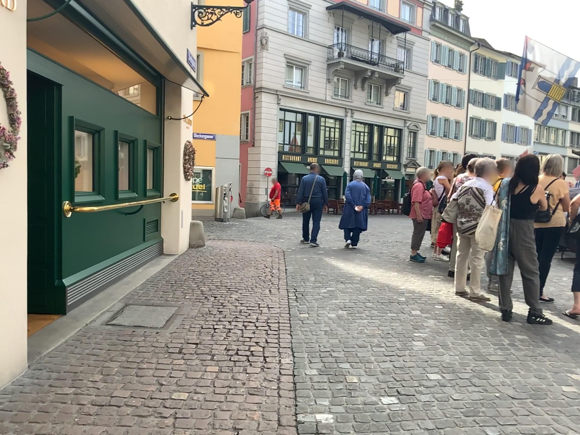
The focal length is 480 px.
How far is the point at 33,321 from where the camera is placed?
4.09m

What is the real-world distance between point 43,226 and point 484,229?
4175 mm

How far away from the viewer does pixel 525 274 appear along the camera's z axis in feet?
15.1

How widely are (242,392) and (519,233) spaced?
3.06 m

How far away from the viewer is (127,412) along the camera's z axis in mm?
2672

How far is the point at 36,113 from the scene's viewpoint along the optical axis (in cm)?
403

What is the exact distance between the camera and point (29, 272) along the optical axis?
4176 millimetres

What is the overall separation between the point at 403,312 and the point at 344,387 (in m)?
1.87

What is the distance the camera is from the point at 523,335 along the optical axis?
4.14 metres

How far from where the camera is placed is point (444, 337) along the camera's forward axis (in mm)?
4055

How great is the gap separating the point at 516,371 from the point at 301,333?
5.65 ft

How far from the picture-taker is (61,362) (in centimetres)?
332

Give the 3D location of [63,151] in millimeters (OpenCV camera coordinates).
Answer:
(-1962, -583, 4270)

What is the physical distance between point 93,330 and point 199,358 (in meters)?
1.08

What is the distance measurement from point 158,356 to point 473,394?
2.17m

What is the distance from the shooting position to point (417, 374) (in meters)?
3.30

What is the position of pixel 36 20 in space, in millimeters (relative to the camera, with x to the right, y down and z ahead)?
(-1526, -1210, 2959)

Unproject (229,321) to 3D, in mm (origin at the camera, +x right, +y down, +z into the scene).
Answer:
(-522, 962, 4465)
